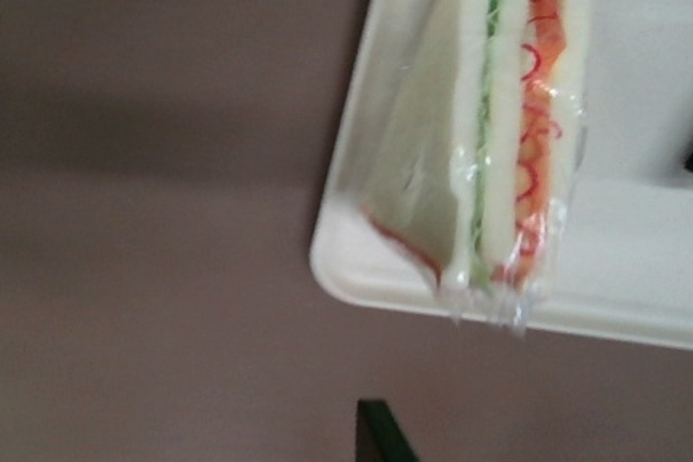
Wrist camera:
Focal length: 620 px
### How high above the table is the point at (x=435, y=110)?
Roughly 5.6 centimetres.

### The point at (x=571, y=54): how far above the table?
Roughly 4.9 centimetres.

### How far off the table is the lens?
Roughly 27.6 centimetres.

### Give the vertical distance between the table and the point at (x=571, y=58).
Roughly 5.1 centimetres.

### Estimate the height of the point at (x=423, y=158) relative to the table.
Roughly 6.4 centimetres.

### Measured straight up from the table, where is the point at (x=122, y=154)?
Roughly 0.0 centimetres.

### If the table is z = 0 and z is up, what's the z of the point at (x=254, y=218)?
Roughly 0.0 centimetres.

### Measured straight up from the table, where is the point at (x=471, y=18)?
Roughly 3.9 centimetres.

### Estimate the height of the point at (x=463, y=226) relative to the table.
Roughly 9.2 centimetres.

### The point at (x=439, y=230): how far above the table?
Roughly 8.6 centimetres.

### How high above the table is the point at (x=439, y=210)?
Roughly 8.2 centimetres.

